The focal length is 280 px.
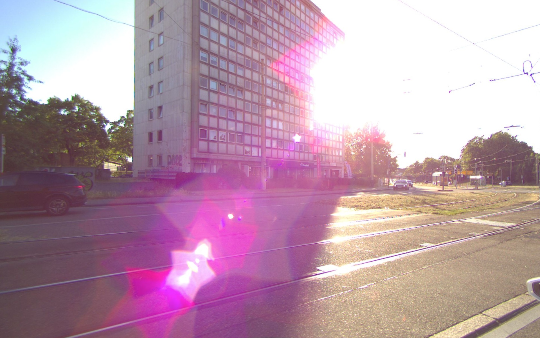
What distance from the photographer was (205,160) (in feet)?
112

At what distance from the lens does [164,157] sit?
33.7 metres

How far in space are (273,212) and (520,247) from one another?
288 inches

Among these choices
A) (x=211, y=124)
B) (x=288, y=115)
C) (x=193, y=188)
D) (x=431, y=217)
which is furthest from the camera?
(x=288, y=115)

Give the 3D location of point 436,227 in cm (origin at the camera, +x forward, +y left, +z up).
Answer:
(772, -458, -150)

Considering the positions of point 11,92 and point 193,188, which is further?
point 193,188

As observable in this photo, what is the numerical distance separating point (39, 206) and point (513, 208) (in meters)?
20.1

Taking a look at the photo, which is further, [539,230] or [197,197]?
[197,197]

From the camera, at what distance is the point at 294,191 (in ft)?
82.9

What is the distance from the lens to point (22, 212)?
10.8m

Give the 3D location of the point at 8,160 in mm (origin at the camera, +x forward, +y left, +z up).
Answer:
(14759, 14023, 549)

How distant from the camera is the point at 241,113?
37.6 meters

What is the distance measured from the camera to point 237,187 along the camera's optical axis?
2482 cm

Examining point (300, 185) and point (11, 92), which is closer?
point (11, 92)

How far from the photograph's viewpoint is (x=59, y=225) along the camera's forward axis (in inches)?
307

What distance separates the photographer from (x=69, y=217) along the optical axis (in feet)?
31.1

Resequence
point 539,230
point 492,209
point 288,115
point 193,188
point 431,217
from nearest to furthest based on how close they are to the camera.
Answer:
point 539,230
point 431,217
point 492,209
point 193,188
point 288,115

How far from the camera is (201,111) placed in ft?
107

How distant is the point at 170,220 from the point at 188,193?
35.4 ft

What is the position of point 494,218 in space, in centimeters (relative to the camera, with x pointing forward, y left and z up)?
(941, -755, -155)

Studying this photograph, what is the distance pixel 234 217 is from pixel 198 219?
1.20 metres

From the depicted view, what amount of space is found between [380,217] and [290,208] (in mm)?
4287

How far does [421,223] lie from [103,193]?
12074 mm
